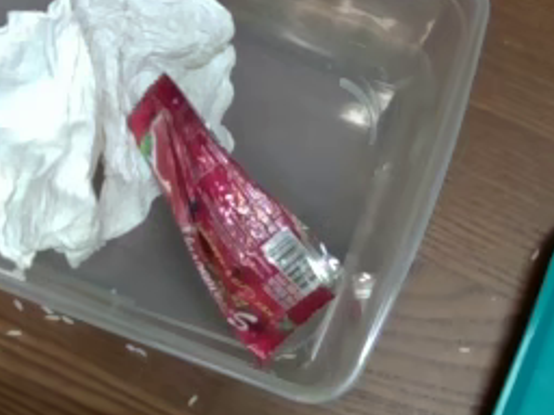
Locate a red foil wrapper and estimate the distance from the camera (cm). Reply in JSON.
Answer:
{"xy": [228, 223], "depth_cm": 33.8}

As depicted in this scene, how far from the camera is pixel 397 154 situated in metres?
0.373

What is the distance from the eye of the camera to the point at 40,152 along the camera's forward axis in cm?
34.8

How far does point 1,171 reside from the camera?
0.347 m

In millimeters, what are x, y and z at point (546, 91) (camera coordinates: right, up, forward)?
(148, 63, 393)

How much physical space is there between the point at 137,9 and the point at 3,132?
9.1 centimetres

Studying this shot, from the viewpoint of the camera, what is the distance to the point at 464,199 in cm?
37.7

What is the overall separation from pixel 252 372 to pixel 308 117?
0.459ft

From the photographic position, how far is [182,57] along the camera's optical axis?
1.179 ft

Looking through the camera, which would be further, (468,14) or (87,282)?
(87,282)

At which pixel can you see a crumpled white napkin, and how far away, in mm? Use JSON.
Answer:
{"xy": [57, 106], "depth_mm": 352}

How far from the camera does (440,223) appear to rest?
37.5 centimetres

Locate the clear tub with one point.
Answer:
[431,74]

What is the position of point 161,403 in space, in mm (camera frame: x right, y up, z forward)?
(-58, -99, 346)

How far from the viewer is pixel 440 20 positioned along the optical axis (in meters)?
0.322

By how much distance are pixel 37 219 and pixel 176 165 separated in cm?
7.3

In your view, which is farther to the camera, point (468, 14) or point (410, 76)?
point (410, 76)

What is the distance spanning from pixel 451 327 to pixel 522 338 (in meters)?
0.035

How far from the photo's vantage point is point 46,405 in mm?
345
